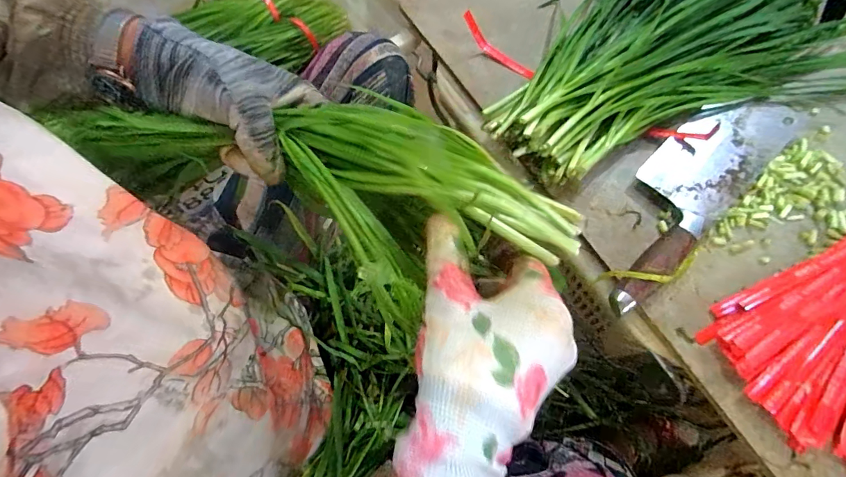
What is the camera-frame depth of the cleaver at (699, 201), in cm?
40.7
